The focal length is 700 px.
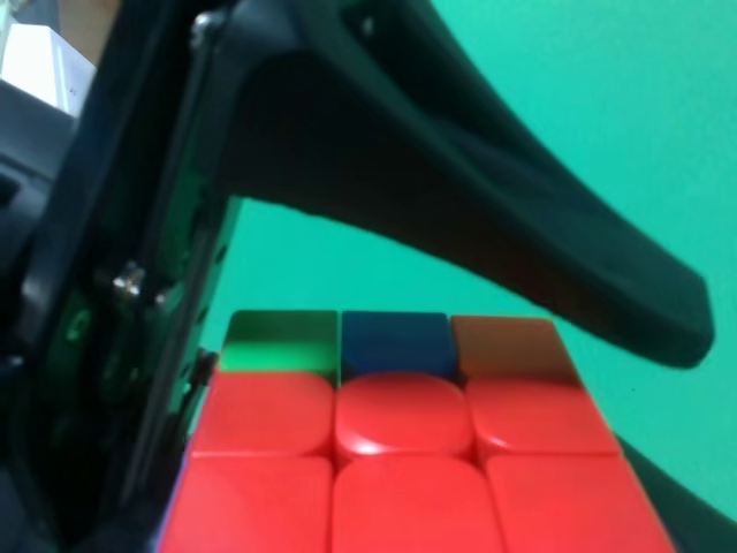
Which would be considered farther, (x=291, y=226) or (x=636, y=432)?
(x=291, y=226)

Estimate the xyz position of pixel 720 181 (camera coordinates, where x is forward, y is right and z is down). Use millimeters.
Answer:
(359, 177, -49)

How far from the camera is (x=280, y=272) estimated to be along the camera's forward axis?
448 mm

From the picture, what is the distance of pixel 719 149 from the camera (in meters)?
0.37

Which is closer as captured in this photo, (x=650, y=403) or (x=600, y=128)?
(x=650, y=403)

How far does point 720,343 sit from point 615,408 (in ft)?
0.18

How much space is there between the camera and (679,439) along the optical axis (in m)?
0.32

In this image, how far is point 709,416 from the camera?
31.6 cm

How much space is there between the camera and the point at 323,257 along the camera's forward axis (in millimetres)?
440

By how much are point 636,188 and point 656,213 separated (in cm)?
1.9

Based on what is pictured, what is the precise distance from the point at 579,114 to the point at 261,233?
0.21m

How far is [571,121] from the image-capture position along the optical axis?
1.341 ft

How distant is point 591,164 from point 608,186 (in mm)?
18

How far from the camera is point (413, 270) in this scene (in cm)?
41.1

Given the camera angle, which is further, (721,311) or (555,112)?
(555,112)

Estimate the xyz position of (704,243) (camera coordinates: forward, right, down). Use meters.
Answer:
(0.349, 0.164, -0.017)

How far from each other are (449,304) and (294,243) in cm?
11.7

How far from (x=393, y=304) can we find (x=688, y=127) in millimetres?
186

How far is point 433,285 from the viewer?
402 millimetres

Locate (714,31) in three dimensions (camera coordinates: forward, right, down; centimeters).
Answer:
(39.7, 19.3, -13.8)

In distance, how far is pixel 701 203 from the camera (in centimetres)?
35.8
